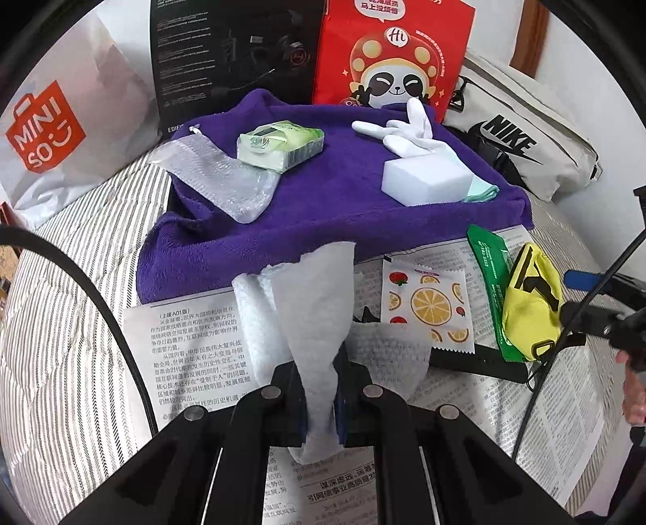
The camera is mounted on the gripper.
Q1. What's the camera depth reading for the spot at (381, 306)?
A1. 14.3 cm

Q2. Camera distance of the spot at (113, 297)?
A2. 12.9 cm

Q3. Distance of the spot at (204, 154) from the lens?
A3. 17.0 cm

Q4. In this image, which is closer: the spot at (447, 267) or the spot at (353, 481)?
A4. the spot at (353, 481)

